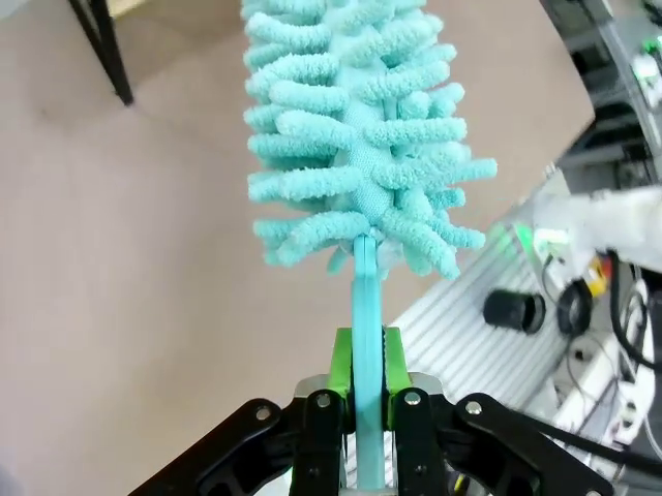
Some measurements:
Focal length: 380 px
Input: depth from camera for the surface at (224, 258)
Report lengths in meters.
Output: Close to 0.38m.
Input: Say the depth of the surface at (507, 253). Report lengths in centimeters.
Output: It's about 72cm away.
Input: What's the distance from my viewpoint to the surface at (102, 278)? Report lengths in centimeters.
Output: 33cm.
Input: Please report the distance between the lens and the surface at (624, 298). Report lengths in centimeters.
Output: Somewhere near 79cm.
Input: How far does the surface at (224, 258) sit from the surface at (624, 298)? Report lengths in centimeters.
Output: approx 101cm
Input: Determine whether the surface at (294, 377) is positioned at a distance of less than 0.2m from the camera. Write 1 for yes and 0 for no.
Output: 0
